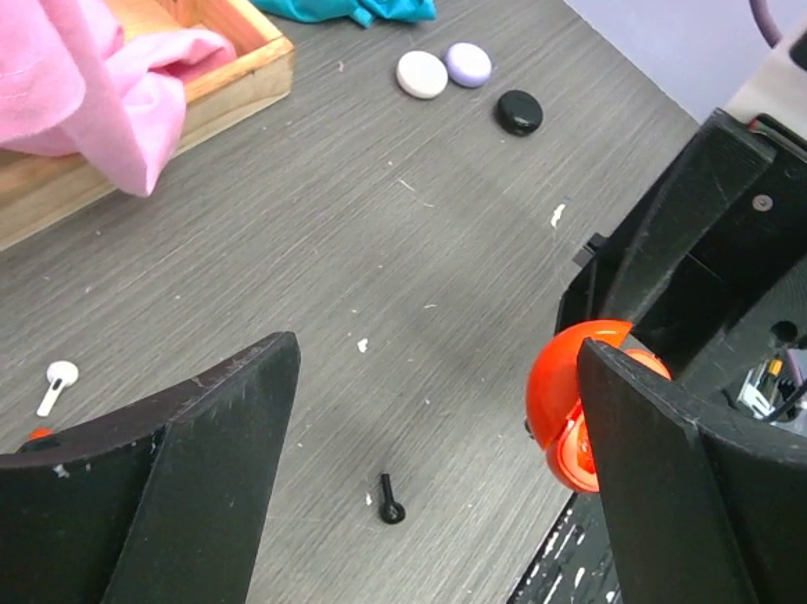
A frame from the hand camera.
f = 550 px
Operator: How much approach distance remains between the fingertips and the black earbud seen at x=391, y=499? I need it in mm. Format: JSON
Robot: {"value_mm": 34}
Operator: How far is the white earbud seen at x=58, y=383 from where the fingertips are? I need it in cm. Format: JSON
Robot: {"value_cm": 28.6}
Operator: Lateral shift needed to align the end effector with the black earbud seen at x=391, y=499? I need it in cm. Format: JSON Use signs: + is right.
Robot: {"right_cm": -3.2}
